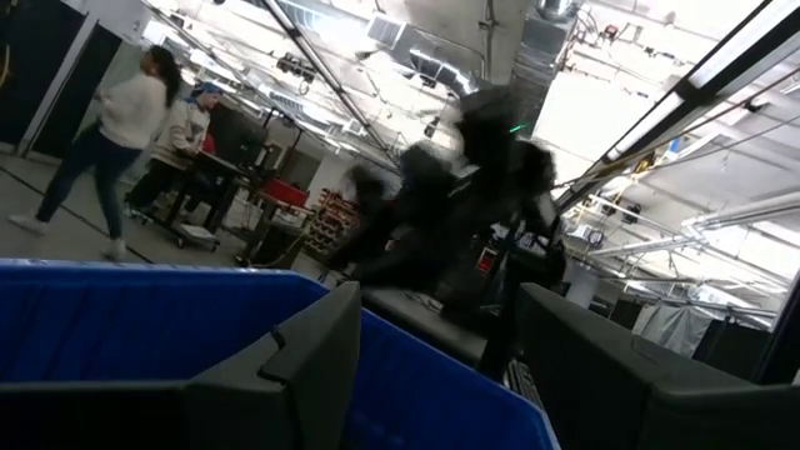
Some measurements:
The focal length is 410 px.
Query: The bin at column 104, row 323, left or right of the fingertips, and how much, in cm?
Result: 26 left
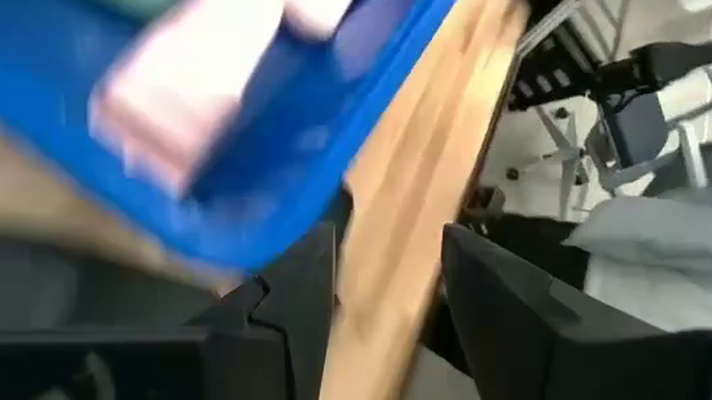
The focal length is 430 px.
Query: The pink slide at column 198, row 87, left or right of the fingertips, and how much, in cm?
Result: 14 left
